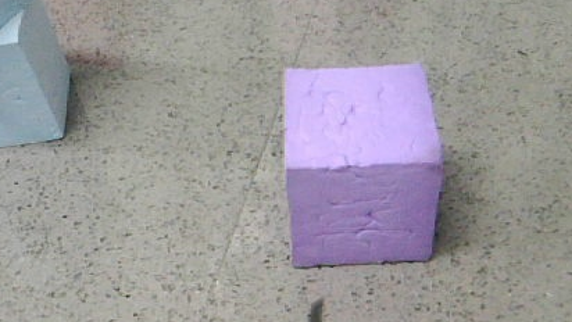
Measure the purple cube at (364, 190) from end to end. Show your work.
Real size ≈ 8.1 cm
Opposite edges: (359, 68), (368, 262)
Size in the image = sqrt((368 - 359)^2 + (262 - 68)^2) = 194 px
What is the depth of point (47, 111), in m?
0.345
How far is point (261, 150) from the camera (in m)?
0.342
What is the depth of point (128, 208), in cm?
32.2
